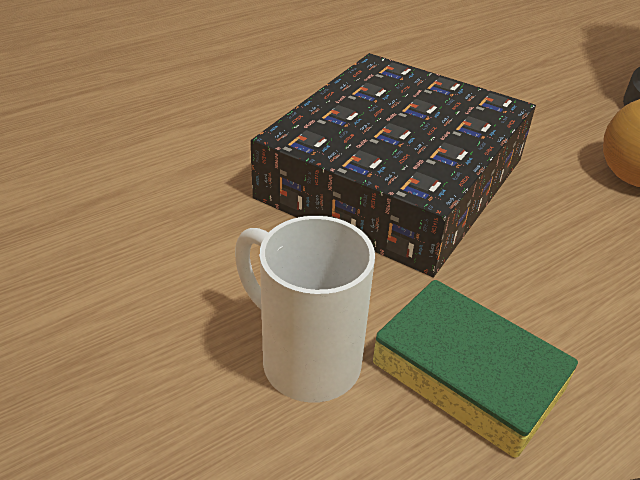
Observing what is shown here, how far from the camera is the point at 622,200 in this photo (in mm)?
591

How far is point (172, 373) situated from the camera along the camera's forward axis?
43.1cm

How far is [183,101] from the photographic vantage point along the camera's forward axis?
27.28 inches

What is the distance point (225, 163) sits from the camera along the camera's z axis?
61.1 cm

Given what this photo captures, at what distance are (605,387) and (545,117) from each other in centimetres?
34.7

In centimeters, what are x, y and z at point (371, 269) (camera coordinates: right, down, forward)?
(2.9, 1.6, 36.9)

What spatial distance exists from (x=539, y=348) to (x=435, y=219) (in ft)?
0.374

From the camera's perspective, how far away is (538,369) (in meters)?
0.408

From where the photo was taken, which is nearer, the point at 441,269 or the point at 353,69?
the point at 441,269

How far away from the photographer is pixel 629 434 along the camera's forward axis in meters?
0.409

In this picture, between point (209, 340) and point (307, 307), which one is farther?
point (209, 340)

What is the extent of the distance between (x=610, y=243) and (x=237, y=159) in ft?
1.093

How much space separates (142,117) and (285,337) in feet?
1.214

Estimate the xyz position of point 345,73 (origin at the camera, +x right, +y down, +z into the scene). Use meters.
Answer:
(0.024, -0.157, 0.624)

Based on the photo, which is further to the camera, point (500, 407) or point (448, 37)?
point (448, 37)

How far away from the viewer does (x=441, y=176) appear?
504mm

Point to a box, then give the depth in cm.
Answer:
(393,157), 52.1 cm

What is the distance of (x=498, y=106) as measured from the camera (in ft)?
1.927
